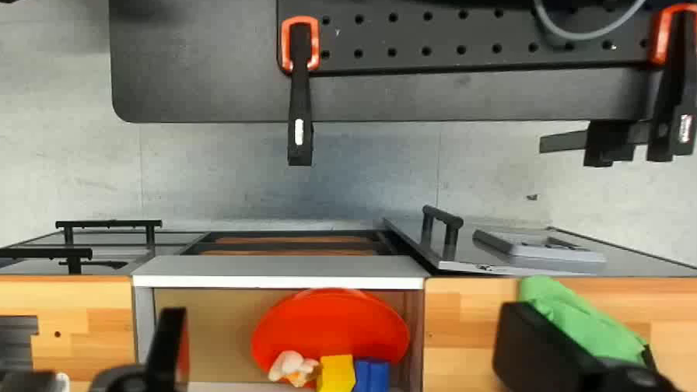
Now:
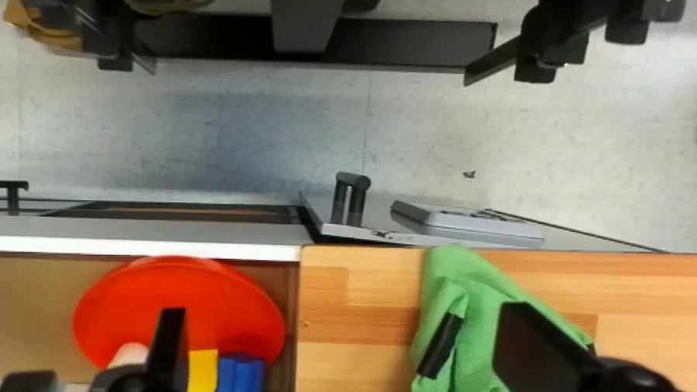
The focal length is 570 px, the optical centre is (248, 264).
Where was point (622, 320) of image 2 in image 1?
[670, 326]
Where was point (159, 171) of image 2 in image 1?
[259, 204]
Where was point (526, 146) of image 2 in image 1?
[582, 171]
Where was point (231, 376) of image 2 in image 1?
[366, 373]
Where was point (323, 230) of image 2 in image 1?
[439, 266]
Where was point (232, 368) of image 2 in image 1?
[367, 368]
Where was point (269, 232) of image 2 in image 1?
[389, 264]
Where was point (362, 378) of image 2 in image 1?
[473, 373]
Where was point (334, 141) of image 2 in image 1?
[410, 173]
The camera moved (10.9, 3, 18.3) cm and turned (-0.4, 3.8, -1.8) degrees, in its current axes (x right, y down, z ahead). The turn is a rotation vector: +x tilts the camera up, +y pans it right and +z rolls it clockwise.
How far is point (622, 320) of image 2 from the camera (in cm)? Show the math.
In image 1: (670, 326)
Lens distortion: small
Without the rotation = (670, 326) rotated by (0.4, -3.8, 1.8) degrees = (612, 331)
Disparity in y = 331 − 320 = 11 px
Pixels from centre = 331 − 264 = 67 px
Depth = (focal length × move down − pixels from centre × move ahead) / disparity = (570 × 3 − 67 × 18.3) / 11 = (1710 − 1226.1) / 11 = 483.9 / 11 = 44.0 cm
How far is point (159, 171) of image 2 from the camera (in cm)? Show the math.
In image 1: (259, 204)
Lens distortion: small
Without the rotation = (259, 204) rotated by (0.4, -3.8, 1.8) degrees = (223, 200)
Disparity in x = 223 − 159 = 64 px
Pixels from centre = 223 − 248 = -25 px
Depth = (focal length × move right − pixels from centre × move ahead) / disparity = (570 × 10.9 − (-25) × 18.3) / 64 = (6213 − (-457.5)) / 64 = 6670.5 / 64 = 104.2 cm
